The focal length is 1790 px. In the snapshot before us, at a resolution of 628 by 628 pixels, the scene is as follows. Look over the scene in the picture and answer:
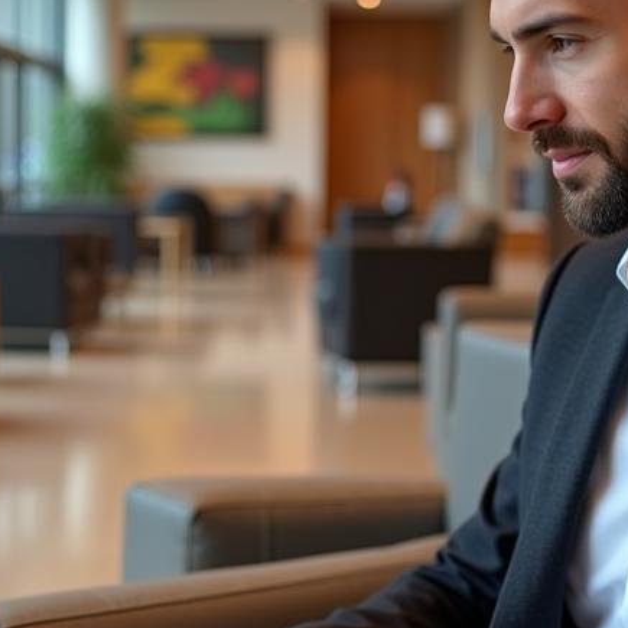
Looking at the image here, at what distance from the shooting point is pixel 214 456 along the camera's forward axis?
7.20 m

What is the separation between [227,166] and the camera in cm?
2311

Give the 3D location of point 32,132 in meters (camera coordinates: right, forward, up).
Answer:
(-2.78, 17.74, 1.80)

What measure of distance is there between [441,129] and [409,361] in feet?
46.8

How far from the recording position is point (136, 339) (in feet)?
39.7

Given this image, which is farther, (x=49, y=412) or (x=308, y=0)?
(x=308, y=0)

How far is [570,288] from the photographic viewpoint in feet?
5.89

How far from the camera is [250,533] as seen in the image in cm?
264

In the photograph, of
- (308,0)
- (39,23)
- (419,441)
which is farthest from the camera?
(308,0)

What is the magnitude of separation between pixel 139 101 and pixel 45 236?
12903mm

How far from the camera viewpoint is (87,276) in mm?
11556

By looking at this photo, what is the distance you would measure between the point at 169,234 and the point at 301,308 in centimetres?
130

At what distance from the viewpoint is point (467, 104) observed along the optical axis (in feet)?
73.8

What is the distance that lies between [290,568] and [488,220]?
8282mm

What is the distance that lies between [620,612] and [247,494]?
1.16 m

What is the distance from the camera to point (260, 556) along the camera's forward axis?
2.66 metres

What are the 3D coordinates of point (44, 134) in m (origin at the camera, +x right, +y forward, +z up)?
(-2.68, 17.79, 1.77)

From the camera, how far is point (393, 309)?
31.5 ft

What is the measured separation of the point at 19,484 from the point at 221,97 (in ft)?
55.3

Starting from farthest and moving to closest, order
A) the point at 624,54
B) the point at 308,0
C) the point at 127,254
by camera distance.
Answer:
the point at 308,0, the point at 127,254, the point at 624,54

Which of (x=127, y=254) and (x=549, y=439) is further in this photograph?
(x=127, y=254)

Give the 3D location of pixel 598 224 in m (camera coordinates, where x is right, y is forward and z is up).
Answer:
(0.24, 1.48, 0.07)

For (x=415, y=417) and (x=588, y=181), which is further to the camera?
(x=415, y=417)
